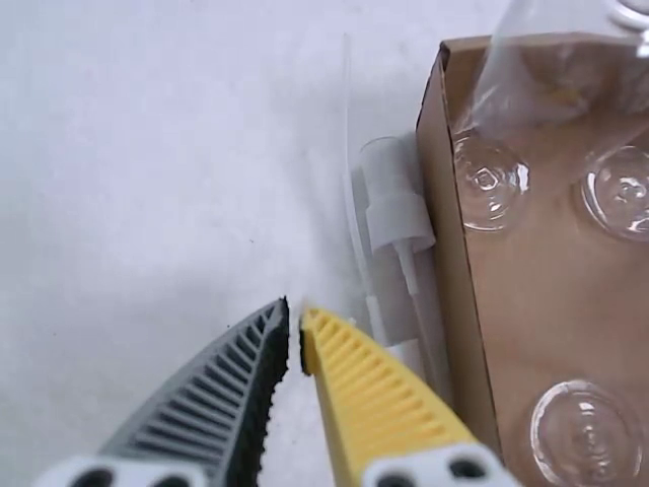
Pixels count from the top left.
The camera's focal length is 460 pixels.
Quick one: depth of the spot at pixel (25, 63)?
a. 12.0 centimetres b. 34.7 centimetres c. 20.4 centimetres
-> c
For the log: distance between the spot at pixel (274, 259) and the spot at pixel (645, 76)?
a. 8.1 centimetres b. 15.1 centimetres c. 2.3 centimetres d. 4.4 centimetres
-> b
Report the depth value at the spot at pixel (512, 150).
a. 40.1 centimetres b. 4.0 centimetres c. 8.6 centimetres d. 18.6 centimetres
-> d
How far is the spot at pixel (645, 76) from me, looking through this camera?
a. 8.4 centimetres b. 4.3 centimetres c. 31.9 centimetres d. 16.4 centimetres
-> d
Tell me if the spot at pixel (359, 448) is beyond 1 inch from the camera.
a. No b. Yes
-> b
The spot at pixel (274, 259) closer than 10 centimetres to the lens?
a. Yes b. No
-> b
